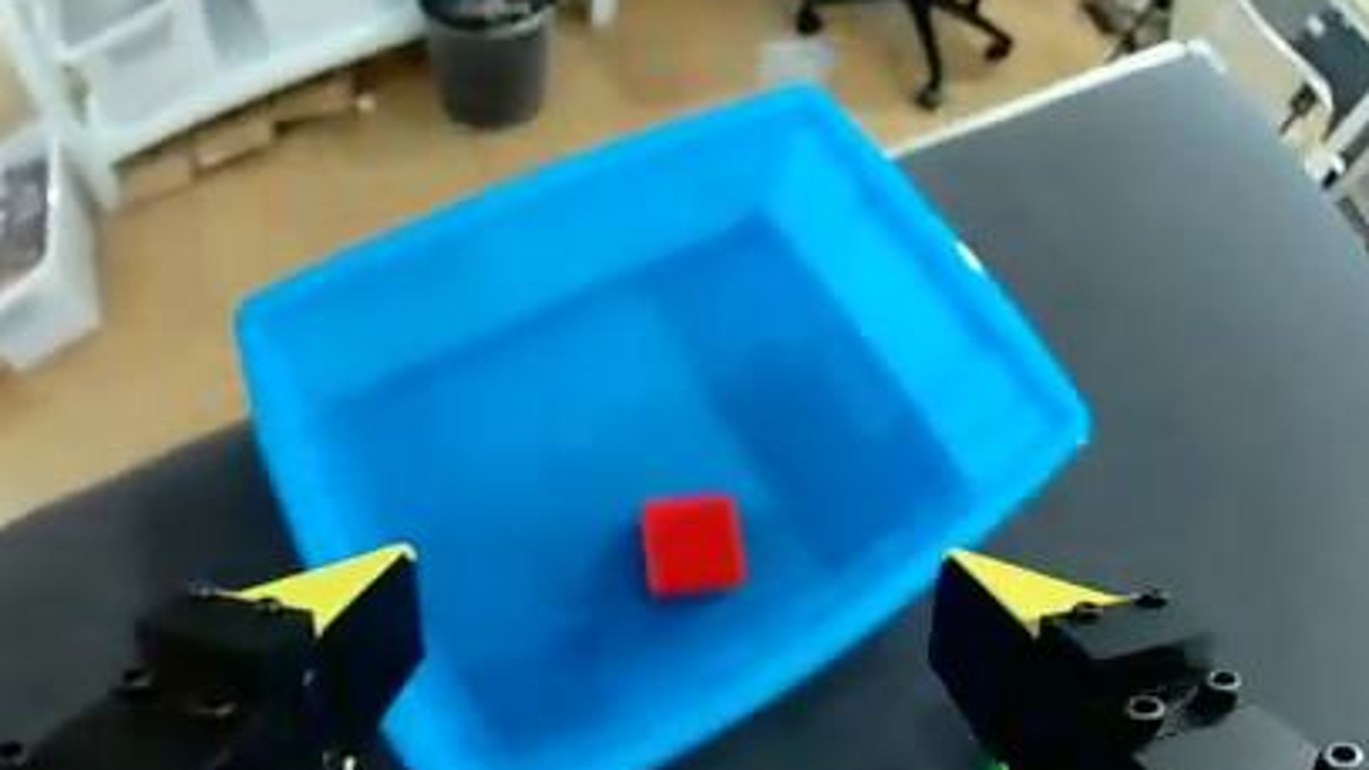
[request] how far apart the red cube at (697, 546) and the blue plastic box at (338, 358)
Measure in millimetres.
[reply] Roughly 136 mm
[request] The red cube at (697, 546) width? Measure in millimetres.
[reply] Roughly 33 mm
